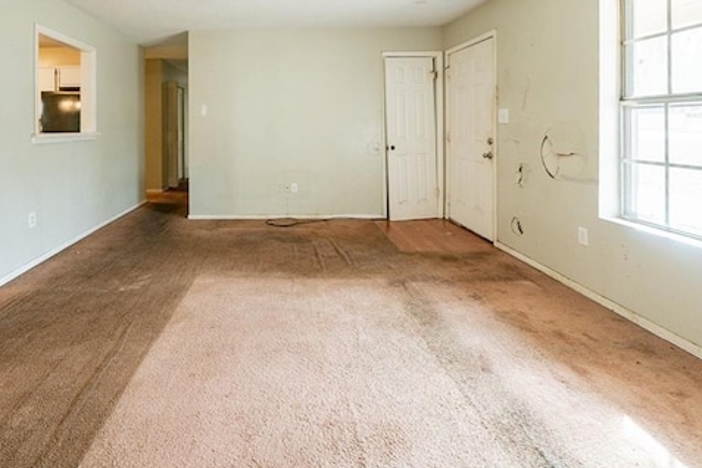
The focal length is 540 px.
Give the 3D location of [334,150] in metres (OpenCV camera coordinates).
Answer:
(-0.20, -1.03, 6.60)

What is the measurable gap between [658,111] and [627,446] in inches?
78.6

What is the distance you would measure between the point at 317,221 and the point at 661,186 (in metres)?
4.02

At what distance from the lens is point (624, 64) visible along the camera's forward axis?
3263mm

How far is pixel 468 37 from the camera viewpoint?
18.2 feet

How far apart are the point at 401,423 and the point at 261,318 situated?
1315 millimetres

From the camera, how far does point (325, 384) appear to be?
2304 millimetres

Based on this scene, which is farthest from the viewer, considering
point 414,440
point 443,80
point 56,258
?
point 443,80

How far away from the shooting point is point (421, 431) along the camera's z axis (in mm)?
1945

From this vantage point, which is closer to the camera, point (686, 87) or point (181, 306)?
point (686, 87)

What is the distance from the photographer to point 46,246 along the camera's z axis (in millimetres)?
4526

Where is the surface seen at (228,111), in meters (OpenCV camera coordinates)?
(-1.50, -1.51, 6.49)

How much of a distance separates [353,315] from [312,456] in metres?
1.41

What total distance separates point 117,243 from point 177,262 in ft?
3.66

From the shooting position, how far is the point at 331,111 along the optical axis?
21.5 ft

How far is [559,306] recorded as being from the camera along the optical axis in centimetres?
334

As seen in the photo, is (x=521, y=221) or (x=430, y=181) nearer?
(x=521, y=221)

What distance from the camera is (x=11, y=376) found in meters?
2.35

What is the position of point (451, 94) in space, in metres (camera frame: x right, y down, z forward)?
(1.15, -1.61, 6.19)

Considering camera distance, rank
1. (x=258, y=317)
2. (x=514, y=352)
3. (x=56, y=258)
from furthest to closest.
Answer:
(x=56, y=258) > (x=258, y=317) > (x=514, y=352)

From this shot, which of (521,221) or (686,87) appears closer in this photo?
(686,87)

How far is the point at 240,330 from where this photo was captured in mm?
2914

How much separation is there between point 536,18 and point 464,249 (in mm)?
2023
